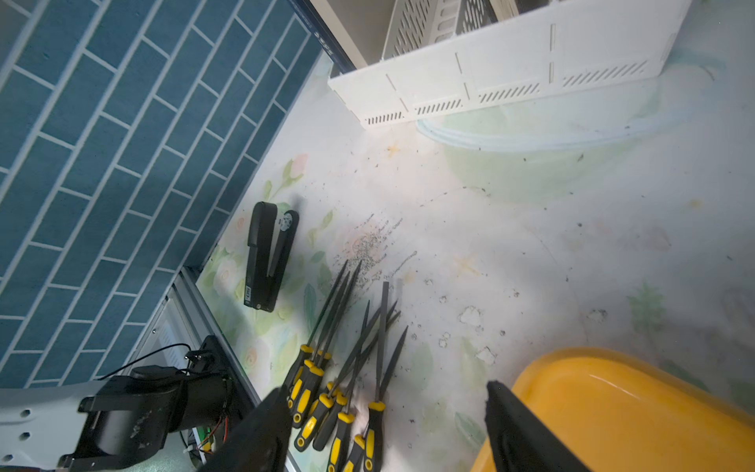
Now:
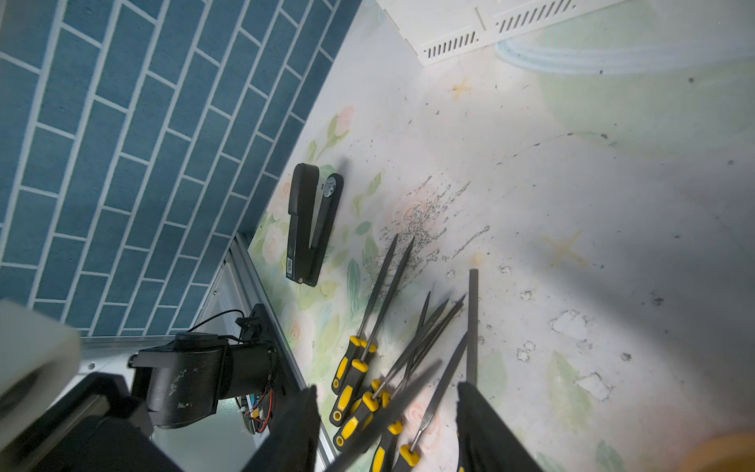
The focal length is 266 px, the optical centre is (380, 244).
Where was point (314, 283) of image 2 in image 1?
[271, 309]
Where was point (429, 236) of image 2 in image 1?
[373, 261]
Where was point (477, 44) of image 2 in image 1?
[403, 119]
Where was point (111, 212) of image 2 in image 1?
[39, 248]
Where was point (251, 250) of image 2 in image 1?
[200, 283]
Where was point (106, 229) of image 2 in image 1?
[30, 267]
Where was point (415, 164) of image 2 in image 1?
[360, 204]
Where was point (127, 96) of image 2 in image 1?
[75, 134]
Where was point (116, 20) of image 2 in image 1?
[74, 66]
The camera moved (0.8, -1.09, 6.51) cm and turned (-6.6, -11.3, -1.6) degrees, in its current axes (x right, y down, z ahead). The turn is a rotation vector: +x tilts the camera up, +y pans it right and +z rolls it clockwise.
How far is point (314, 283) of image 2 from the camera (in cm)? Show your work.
In image 1: (271, 309)
Lens distortion: small
Without the rotation = (271, 309) rotated by (6.6, 11.3, 1.6) degrees = (329, 272)
Disparity in x = 329 - 314 = 15 px
Pixels from centre = 329 - 380 = -51 px
Depth = (focal length * move right - pixels from centre * move ahead) / disparity = (266 * 0.8 - (-51) * 6.51) / 15 = (212.8 - (-332.01)) / 15 = 544.81 / 15 = 36.3 cm
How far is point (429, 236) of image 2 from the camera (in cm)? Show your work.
In image 1: (373, 261)
Lens distortion: small
Without the rotation = (373, 261) rotated by (6.6, 11.3, 1.6) degrees = (426, 231)
Disparity in y = 231 - 236 = -5 px, too small to triangulate
Depth by eye: about 26.7 cm
